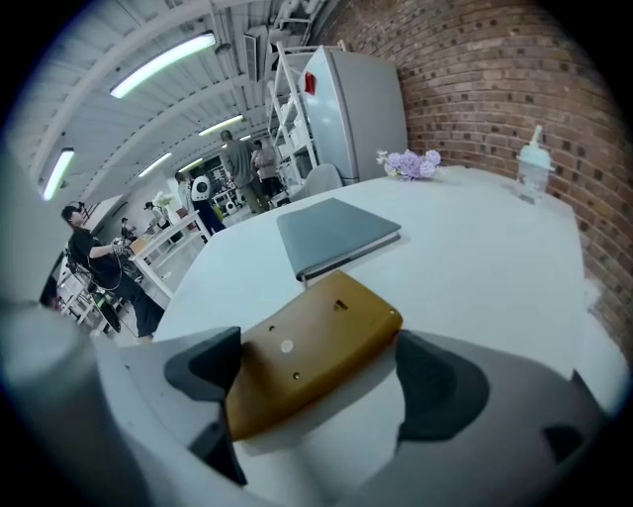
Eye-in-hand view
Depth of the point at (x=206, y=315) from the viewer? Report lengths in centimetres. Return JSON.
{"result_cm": 17.0}
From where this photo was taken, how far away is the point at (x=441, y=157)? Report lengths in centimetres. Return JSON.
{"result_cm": 72.7}
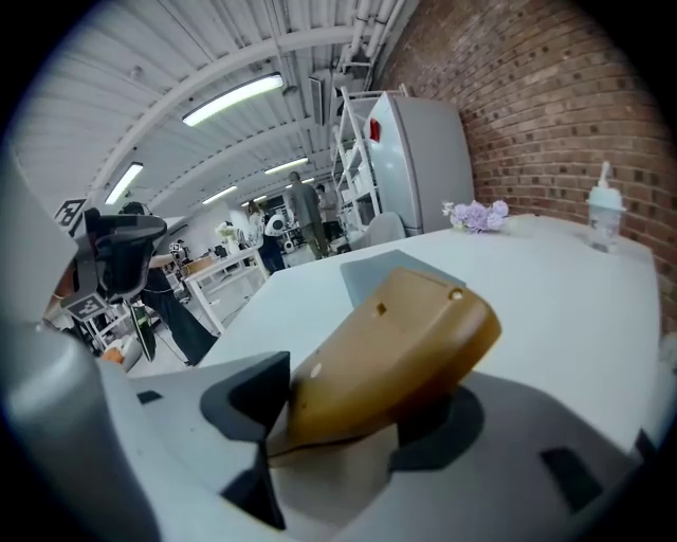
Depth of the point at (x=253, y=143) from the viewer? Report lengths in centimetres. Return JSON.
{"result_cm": 247.4}
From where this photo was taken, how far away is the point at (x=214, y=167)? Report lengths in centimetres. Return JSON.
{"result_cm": 267.8}
